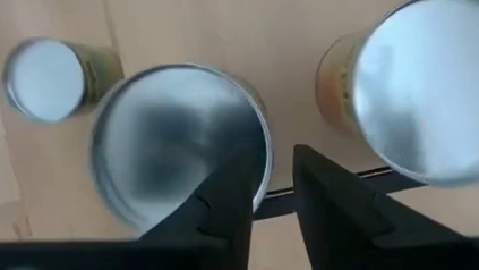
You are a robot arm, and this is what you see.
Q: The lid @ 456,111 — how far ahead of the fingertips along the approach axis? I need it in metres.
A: ~0.020 m
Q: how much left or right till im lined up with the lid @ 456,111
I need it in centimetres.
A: 6.5 cm right
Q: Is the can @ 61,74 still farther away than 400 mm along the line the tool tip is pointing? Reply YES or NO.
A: NO
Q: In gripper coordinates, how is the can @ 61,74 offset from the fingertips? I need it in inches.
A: 5.8 in left, 0.8 in down and 6.9 in forward
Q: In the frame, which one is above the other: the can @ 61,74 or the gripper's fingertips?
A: the can @ 61,74
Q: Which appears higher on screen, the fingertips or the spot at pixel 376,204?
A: the fingertips
